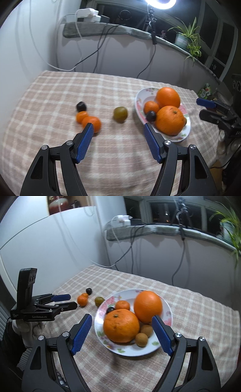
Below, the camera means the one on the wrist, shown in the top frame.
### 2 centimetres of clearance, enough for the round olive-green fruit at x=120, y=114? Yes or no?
no

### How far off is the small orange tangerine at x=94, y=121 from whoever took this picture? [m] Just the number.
0.16

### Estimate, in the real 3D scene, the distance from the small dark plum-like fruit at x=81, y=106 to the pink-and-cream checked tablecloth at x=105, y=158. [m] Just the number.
0.12

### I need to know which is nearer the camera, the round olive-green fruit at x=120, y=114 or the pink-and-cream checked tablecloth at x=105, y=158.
pink-and-cream checked tablecloth

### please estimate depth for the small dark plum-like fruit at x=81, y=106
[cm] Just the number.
19

